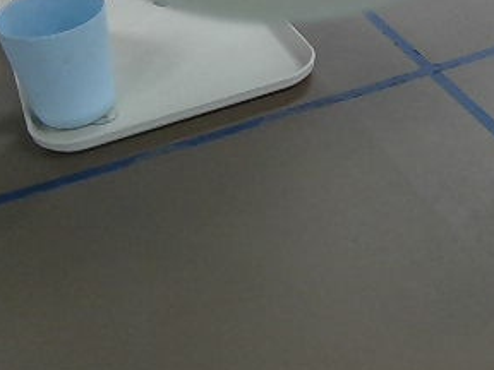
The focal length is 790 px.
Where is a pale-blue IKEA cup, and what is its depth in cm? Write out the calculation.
Position in the image: (74, 57)
Edges: (11, 64), (110, 53)
Apparent span = √((110 - 11)² + (64 - 53)²) = 100 px
True span ≈ 6.7 cm
Distance from the camera = focal length × true span / apparent span = 790 × 6.7 / 100 = 52.9 cm
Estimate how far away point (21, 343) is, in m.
0.419
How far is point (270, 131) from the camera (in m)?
0.563
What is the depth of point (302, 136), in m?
0.555
